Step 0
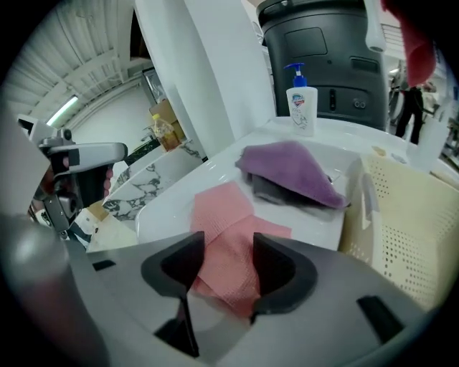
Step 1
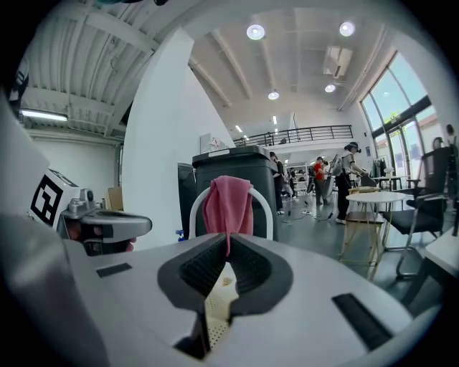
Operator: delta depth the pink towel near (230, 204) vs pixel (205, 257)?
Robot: The pink towel near (230, 204) sits 144mm further back.
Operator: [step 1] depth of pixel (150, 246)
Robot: Its depth is about 369mm.
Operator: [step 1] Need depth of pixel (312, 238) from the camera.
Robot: 1292mm from the camera.
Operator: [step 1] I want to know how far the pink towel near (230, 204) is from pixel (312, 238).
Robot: Somewhere around 1839mm.
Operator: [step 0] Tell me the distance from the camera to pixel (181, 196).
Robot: Maybe 172mm.
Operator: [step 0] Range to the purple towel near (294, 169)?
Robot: The depth is 139mm.
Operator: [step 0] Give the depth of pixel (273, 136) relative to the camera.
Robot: 256mm, roughly.
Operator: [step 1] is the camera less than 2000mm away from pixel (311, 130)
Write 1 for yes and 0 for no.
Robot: 0
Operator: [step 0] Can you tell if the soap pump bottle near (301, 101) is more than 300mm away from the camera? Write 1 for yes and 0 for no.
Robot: 0
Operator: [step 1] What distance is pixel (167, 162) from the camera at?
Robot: Its depth is about 502mm.
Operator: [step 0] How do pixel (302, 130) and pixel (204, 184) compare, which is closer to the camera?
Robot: Pixel (204, 184) is nearer the lens.
